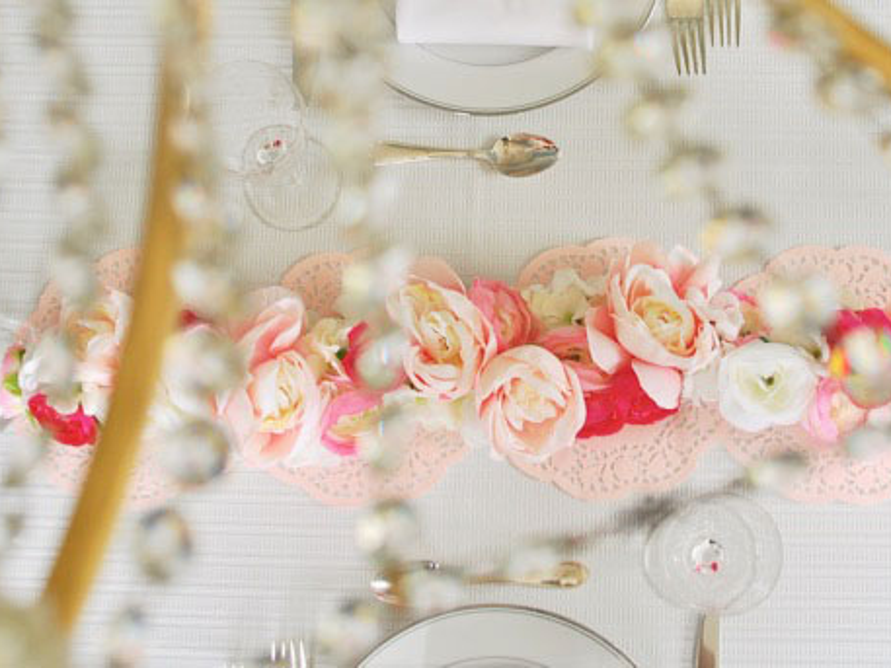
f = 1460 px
Prompt: Checking: how far is the gold spoon near (531,579) from my camera right now, in m? Digits only.
Response: 1.26

Prompt: Give your best guess for how wide the pink lace doily near (632,443) is. Answer in m. Digits only.
Response: 0.22

Prompt: With the gripper opened to 0.2 metres, will the crystal wine glass near (270,145) fit between the fingers?
Response: yes

Prompt: Guess the length of the gold spoon near (531,579). Answer in m. Digits only.
Response: 0.19

